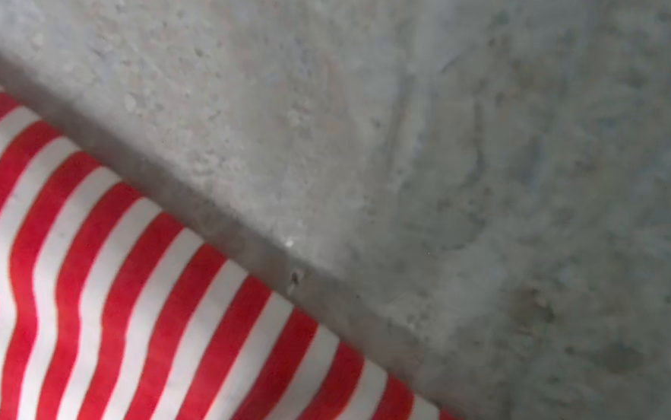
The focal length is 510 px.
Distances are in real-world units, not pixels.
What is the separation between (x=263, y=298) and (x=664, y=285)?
0.058m

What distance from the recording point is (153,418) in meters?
0.097

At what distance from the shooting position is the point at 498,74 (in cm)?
7.0

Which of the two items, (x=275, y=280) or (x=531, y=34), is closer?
(x=531, y=34)

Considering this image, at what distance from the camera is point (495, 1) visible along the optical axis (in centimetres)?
6.8

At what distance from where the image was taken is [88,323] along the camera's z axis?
92 millimetres

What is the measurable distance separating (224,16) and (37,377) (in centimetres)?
8.1

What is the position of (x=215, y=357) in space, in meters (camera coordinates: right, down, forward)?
(-0.021, 0.024, 0.088)

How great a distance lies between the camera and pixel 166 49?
8.0 cm

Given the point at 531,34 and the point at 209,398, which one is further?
the point at 209,398

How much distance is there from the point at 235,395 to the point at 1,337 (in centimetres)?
5.5

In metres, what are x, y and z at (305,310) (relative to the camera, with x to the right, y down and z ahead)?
(-0.006, 0.016, 0.089)

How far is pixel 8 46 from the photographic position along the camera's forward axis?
0.285ft

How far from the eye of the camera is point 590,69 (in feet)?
0.222

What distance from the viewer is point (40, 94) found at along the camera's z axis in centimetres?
8.9

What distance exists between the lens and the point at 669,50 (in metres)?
0.065

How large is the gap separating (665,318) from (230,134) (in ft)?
0.219

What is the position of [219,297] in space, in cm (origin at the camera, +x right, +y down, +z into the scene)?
(-2.0, 1.4, 8.7)

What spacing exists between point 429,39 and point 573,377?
0.167ft

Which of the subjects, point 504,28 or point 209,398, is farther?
point 209,398
